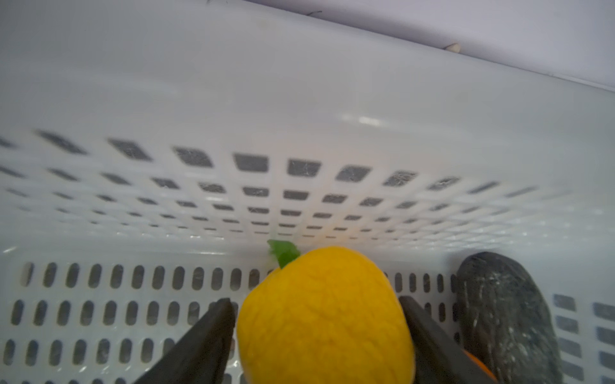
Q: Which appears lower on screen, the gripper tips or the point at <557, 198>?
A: the gripper tips
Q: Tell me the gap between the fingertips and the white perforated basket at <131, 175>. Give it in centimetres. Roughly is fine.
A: 8
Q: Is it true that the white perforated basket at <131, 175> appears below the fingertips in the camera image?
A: no
